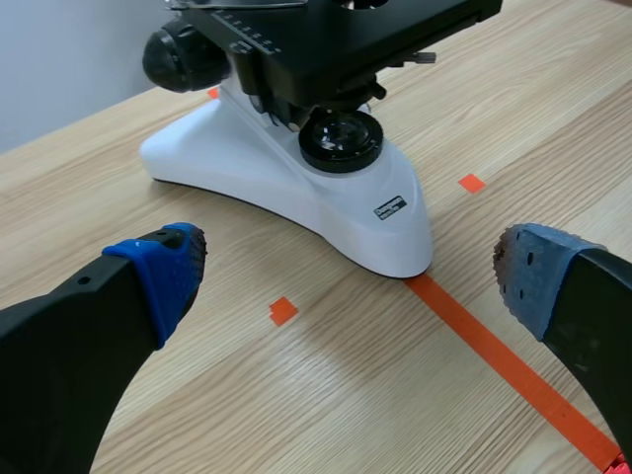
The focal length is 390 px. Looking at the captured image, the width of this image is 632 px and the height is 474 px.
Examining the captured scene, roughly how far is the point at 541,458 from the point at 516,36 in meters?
0.518

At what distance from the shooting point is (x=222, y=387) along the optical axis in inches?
10.78

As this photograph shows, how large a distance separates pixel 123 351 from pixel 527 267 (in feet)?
0.326

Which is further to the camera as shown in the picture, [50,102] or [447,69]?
[50,102]

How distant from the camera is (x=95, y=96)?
1248 millimetres

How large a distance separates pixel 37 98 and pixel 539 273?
4.692 ft

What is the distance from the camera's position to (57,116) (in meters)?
1.191

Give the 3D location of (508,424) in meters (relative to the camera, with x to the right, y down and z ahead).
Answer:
(0.120, 0.115, 0.245)

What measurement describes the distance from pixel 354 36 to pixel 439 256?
0.641ft

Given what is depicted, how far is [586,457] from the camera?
9.08 inches

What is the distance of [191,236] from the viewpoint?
0.107 metres

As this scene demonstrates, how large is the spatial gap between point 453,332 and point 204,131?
27.2 cm

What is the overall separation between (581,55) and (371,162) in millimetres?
386

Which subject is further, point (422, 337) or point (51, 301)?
point (422, 337)

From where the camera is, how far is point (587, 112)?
0.416 meters

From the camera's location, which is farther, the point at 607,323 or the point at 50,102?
the point at 50,102

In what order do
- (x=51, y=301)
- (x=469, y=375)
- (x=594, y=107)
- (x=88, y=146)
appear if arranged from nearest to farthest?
(x=51, y=301)
(x=469, y=375)
(x=594, y=107)
(x=88, y=146)

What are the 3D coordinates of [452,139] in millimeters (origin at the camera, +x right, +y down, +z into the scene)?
(140, -110, 408)

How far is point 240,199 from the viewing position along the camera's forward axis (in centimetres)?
36.0

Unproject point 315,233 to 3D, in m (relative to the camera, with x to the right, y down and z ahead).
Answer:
(-0.003, -0.009, 0.347)

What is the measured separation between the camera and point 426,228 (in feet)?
0.974

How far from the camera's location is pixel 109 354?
0.262ft

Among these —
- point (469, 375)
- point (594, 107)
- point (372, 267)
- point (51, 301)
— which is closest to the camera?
point (51, 301)
